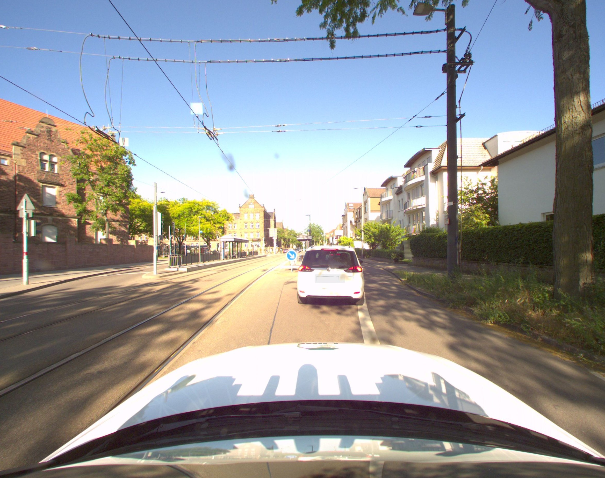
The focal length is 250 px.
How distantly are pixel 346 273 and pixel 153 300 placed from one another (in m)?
6.14

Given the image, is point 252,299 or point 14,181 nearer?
point 252,299

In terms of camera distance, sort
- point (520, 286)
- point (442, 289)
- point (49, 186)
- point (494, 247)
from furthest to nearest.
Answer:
1. point (49, 186)
2. point (494, 247)
3. point (442, 289)
4. point (520, 286)

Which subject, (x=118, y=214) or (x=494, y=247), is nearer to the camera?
(x=494, y=247)

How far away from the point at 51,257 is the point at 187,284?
15.5 m

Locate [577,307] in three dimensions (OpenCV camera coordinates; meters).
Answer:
(4.33, 1.05, 3.71)

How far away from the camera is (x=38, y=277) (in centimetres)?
1493

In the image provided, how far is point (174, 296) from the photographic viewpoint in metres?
8.73

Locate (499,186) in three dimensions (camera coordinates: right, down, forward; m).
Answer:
(13.27, -3.42, 16.29)

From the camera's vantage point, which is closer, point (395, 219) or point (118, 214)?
point (395, 219)

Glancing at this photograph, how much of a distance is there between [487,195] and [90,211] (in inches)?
1677

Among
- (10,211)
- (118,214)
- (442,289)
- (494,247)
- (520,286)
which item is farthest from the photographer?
(118,214)

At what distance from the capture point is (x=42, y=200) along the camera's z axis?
3187 centimetres

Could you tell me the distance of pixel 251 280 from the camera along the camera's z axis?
41.4 feet

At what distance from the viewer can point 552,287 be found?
14.9 ft

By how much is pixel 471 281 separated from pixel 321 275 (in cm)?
436

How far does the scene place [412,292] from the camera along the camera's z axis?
8708mm

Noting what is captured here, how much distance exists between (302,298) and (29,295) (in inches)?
415

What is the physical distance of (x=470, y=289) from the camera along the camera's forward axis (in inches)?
227

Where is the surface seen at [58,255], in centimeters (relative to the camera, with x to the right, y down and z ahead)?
(-1868, 131, 2024)

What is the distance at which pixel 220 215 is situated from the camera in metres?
60.1

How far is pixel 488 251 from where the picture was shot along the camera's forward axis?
34.9 feet

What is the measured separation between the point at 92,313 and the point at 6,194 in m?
36.8
